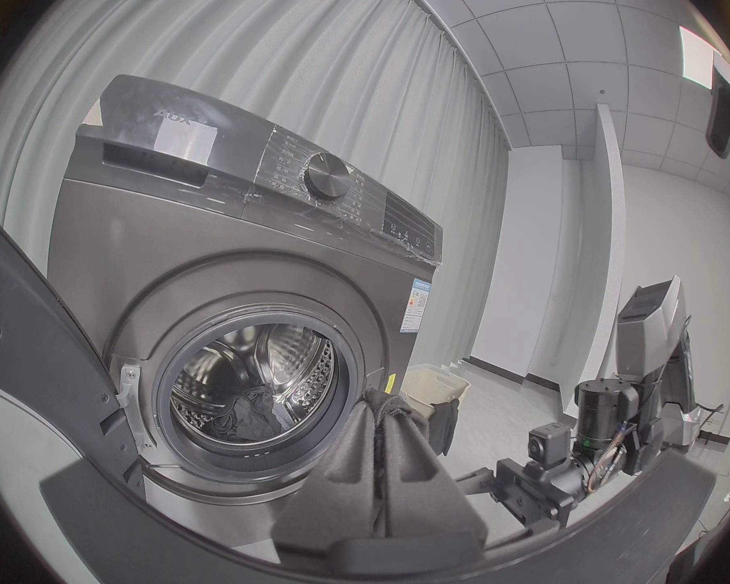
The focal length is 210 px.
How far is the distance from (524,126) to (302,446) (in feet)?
11.205

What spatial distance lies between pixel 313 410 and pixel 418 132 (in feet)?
4.676

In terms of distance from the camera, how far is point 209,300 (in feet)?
0.679

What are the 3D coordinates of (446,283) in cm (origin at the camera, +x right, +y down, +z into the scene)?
(62.5, -6.6, 156.1)

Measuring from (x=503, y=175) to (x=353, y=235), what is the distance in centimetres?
286.8

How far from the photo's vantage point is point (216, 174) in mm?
167

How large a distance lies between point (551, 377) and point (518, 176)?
8.265 ft

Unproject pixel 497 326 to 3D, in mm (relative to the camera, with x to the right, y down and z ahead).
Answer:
(1517, 402, 2148)

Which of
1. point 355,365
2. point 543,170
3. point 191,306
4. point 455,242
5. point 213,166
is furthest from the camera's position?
point 543,170

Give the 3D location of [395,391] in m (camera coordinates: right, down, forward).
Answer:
(0.067, 0.227, 0.451)

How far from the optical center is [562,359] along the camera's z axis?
1716 millimetres

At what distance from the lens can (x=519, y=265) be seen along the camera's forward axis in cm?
205.5

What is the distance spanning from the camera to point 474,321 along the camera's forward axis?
2.148 m

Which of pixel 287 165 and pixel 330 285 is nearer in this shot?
pixel 287 165

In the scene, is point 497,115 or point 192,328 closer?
point 192,328

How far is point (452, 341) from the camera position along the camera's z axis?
6.180 feet

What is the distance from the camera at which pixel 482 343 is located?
7.358 feet

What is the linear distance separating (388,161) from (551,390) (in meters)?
2.831

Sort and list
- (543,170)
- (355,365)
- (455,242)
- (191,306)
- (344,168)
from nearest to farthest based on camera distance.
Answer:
(191,306) → (344,168) → (355,365) → (455,242) → (543,170)

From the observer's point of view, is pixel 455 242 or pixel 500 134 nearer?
pixel 455 242

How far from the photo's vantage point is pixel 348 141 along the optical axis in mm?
816

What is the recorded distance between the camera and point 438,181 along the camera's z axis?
4.060ft

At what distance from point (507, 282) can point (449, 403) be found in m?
2.071
